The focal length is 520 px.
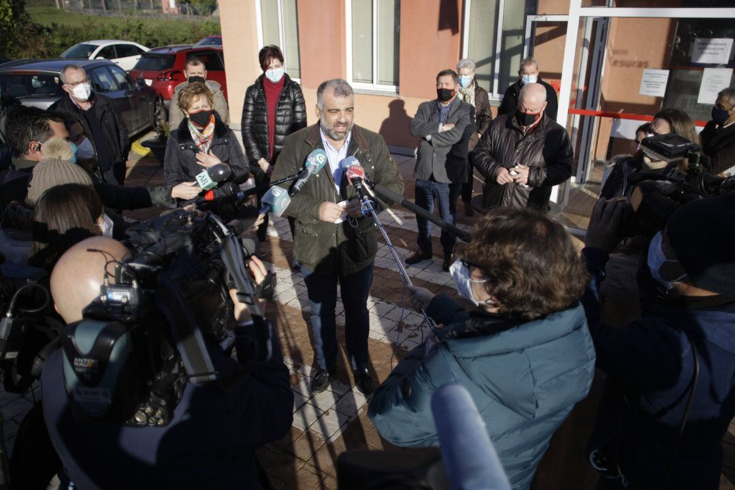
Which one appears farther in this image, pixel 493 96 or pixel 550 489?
pixel 493 96

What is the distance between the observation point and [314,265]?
3385mm

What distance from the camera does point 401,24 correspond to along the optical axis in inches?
356

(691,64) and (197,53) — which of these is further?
(197,53)

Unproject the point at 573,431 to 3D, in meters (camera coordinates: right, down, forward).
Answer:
(1.33, 1.20, 3.36)

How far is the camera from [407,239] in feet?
20.7

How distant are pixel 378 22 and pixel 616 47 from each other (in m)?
4.20

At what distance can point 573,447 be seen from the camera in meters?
3.26

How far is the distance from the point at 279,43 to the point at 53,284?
35.7ft

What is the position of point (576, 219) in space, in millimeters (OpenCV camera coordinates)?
(2726, -333, 6812)

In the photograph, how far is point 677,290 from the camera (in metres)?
1.87

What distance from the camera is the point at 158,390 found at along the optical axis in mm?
1427

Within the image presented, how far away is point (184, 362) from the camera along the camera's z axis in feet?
4.80

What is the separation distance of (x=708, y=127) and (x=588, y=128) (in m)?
2.44

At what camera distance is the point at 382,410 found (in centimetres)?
172

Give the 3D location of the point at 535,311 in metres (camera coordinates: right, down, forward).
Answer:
(0.53, 0.21, 1.66)

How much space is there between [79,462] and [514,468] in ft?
4.40

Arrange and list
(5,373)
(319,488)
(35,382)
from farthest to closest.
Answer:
(35,382) > (319,488) > (5,373)

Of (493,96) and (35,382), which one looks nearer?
(35,382)

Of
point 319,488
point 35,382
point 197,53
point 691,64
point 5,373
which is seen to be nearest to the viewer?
point 5,373

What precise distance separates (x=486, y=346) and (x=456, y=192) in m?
4.12

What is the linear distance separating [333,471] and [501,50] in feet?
24.8

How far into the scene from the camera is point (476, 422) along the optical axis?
0.57 m
